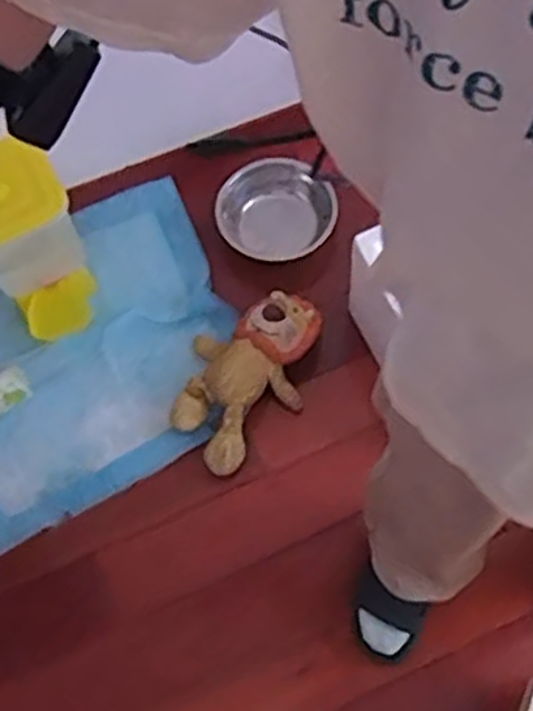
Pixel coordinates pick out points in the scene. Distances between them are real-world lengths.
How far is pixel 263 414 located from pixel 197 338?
188mm

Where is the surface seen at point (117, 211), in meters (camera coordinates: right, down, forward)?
(-0.273, -0.266, 1.537)

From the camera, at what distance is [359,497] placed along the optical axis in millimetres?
1335

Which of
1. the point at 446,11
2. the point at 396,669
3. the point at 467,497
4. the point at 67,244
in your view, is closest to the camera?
the point at 446,11

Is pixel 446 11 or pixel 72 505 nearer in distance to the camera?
pixel 446 11

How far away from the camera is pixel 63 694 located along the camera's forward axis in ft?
4.099

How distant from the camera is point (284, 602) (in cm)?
127.7

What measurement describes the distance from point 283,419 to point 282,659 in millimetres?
372

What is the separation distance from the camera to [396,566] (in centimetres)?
118.5

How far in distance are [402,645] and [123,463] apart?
1.712 feet

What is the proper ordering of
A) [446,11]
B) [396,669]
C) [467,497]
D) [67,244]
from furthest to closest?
[67,244] > [396,669] > [467,497] > [446,11]

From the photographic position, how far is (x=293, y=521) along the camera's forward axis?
4.353 ft

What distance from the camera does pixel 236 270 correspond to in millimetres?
1497

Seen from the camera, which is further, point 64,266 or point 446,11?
point 64,266

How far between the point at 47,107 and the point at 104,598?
38.04 inches

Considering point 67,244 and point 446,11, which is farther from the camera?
point 67,244

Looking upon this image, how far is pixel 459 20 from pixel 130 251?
4.336 feet

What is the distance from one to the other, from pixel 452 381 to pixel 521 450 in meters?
0.056

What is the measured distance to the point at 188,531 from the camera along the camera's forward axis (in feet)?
4.328

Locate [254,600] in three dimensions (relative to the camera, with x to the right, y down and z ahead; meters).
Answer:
(-0.017, 0.376, 1.283)

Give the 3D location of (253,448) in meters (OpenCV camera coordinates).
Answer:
(-0.020, 0.151, 1.361)

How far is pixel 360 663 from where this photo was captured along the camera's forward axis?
48.46 inches

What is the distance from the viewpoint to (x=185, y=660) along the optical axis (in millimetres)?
1255
